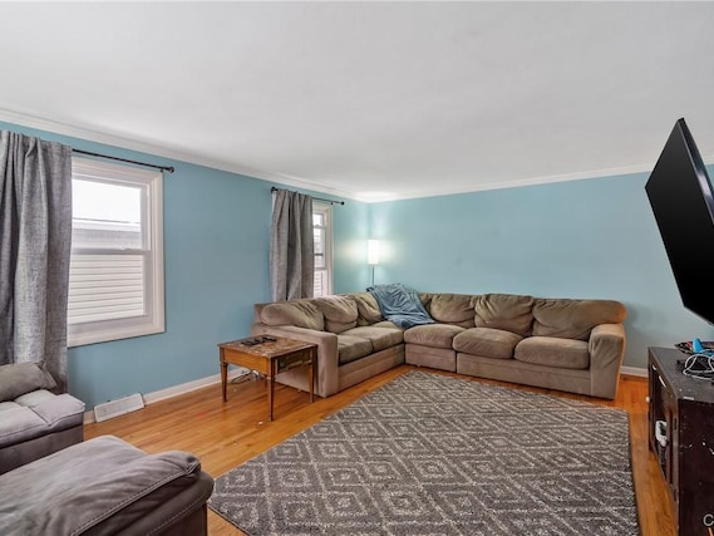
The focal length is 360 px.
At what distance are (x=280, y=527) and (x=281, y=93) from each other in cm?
232

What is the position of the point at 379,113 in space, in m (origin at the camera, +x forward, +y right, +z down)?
(2.50, 0.15, -1.06)

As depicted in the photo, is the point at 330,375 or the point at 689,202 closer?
the point at 689,202

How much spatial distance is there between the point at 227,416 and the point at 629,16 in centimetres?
342

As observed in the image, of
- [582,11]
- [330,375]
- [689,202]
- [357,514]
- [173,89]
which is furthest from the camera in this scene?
[330,375]

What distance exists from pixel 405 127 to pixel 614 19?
4.65ft

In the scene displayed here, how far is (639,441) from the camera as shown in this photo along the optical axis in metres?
2.53

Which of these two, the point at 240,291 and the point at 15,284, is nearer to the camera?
the point at 15,284

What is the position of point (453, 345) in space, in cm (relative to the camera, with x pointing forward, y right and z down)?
(400, 106, 85)

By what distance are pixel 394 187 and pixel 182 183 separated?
8.89 feet

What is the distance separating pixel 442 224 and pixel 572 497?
373cm

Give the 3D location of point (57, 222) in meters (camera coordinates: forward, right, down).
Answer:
(2.58, -2.15, -0.32)

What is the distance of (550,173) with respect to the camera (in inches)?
166

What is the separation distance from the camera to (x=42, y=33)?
1603 mm

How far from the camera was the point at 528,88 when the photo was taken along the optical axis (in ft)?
7.05

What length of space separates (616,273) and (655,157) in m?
1.22

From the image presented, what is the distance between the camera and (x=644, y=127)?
9.05ft

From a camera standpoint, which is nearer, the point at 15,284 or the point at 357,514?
the point at 357,514

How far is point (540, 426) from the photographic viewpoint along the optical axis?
273 centimetres

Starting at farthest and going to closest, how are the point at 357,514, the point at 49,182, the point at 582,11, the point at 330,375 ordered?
1. the point at 330,375
2. the point at 49,182
3. the point at 357,514
4. the point at 582,11

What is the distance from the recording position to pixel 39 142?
248 centimetres

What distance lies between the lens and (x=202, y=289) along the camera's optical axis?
3.57m

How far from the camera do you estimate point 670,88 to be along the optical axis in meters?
2.15
